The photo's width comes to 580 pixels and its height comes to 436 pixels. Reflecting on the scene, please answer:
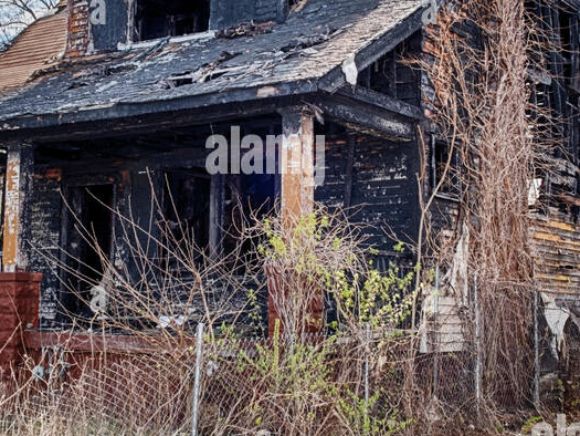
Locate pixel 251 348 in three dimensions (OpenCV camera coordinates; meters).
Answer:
(-0.37, 1.24, 8.92)

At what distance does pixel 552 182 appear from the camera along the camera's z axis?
13745 mm

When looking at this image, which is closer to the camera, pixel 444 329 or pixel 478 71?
pixel 444 329

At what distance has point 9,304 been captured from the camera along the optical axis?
1097 centimetres

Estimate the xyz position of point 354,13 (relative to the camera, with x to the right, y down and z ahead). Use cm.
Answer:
(79, -251, 1141)

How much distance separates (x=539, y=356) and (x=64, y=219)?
7594mm

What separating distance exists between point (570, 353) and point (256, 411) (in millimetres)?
5274

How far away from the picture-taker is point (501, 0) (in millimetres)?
12542

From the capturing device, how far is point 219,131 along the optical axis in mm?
12295

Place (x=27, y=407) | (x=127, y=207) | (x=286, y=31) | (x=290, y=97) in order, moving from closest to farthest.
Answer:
(x=27, y=407), (x=290, y=97), (x=286, y=31), (x=127, y=207)

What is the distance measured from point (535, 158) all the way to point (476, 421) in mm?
5028

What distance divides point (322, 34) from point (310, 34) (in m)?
0.27

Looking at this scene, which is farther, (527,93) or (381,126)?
(527,93)

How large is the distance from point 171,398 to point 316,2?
6.70 metres

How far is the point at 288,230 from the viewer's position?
8.65m

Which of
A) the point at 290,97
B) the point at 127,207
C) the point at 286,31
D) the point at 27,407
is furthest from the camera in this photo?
the point at 127,207

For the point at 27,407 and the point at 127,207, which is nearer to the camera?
the point at 27,407

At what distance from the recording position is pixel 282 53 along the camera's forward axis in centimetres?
1058

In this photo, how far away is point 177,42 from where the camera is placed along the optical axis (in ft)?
43.1

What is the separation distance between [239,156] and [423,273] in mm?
3308

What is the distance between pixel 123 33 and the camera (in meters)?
14.0

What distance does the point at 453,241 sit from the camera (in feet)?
36.9

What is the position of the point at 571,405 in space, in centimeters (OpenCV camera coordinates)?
(329, 218, 1096)
